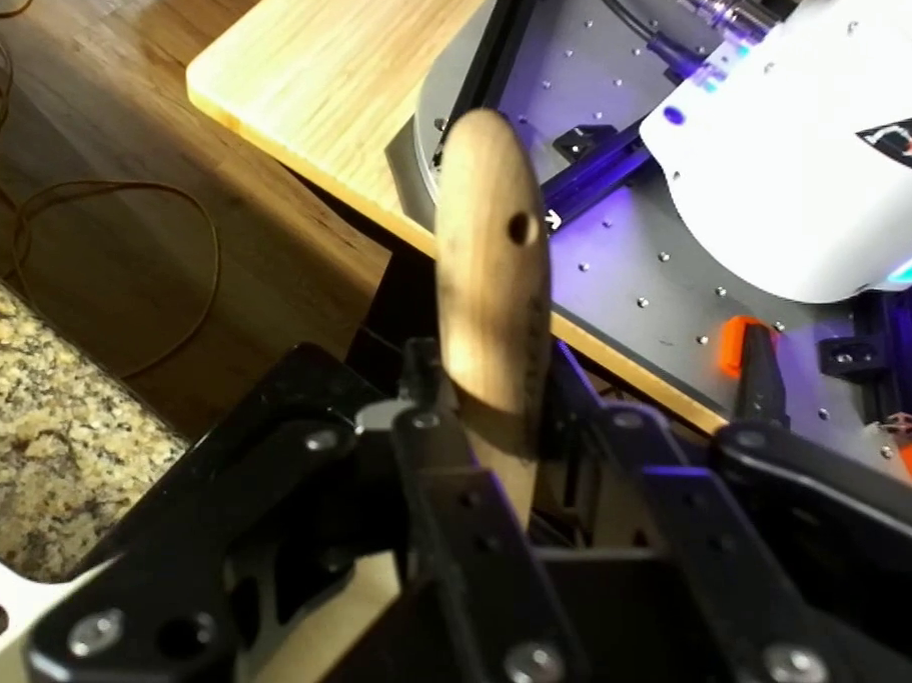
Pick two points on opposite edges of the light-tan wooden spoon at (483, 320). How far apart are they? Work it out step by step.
Physical size ≈ 2.2 cm
Edges: (437, 323), (549, 316)
Size in the image = √((549 − 437)² + (323 − 316)²) = 112 px
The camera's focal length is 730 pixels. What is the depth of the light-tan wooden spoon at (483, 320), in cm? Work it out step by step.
Depth = focal length × physical size ÷ size in the image = 730 × 2.2 ÷ 112 = 14.3 cm
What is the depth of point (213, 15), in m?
1.70
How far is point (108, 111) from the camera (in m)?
1.52
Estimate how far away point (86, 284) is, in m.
1.34
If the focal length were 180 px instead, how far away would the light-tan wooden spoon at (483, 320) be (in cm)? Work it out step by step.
Depth = focal length × physical size ÷ size in the image = 180 × 2.2 ÷ 112 = 3.5 cm
